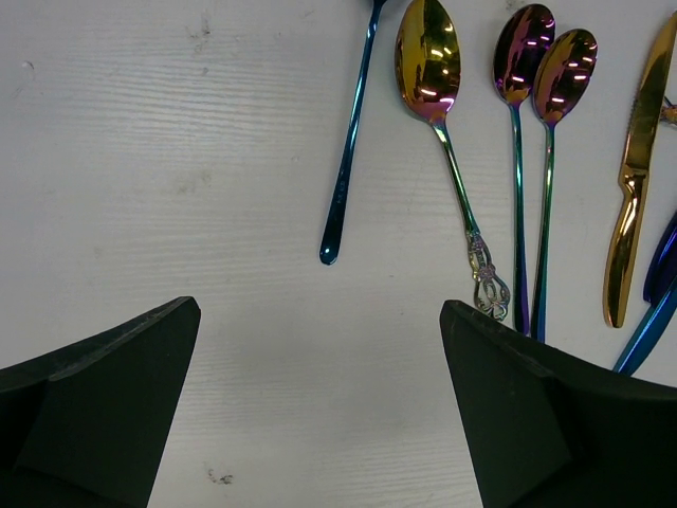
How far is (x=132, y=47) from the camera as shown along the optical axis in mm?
230

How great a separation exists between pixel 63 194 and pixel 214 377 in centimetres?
13.8

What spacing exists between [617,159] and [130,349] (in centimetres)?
32.0

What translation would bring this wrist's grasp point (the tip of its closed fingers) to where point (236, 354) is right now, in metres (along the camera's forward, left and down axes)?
(0.109, 0.056, 0.042)

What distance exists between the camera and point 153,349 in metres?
0.115

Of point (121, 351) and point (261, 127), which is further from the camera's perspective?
point (261, 127)

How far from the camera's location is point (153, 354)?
115 millimetres

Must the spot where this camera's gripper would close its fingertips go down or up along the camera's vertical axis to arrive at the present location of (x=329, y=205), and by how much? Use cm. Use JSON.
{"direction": "up", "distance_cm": 5.1}

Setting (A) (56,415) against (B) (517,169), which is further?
(B) (517,169)

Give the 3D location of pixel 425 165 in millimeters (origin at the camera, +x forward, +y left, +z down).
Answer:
(263, -58, -60)

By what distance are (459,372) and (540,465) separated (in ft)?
0.163

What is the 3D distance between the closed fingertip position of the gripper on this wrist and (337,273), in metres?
0.113

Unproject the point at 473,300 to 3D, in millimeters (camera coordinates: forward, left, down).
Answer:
(278, -94, 27)

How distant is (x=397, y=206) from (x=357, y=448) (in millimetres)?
163

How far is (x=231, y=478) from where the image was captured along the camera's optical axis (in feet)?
0.877

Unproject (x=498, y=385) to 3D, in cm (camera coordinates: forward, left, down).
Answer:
(9.9, -4.0, 3.0)

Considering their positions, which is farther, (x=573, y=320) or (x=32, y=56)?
(x=573, y=320)

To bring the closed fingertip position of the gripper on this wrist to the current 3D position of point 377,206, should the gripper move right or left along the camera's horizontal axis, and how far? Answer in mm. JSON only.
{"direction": "right", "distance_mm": 32}

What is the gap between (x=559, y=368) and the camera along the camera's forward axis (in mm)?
83

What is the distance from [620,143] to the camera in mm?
282

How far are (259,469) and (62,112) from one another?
246mm

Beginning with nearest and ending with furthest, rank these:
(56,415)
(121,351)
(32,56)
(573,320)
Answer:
1. (56,415)
2. (121,351)
3. (32,56)
4. (573,320)

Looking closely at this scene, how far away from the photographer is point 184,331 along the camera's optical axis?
0.138m

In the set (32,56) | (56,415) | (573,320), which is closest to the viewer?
(56,415)

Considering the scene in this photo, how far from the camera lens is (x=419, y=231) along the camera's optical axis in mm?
267

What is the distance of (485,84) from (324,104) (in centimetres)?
10.5

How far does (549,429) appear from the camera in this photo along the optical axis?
0.249 ft
